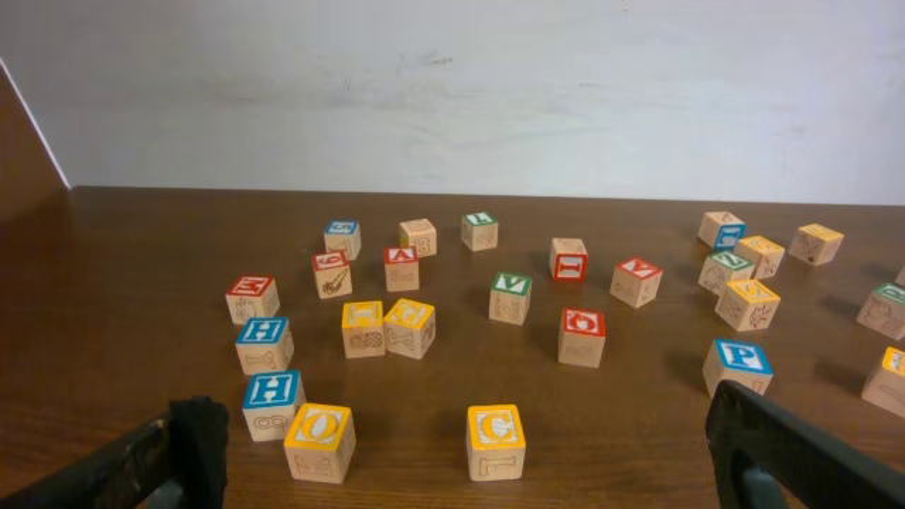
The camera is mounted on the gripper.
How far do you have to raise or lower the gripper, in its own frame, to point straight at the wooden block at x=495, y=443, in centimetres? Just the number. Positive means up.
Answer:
-13.3
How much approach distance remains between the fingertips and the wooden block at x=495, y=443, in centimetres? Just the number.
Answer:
11.3
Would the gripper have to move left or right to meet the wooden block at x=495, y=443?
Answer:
right
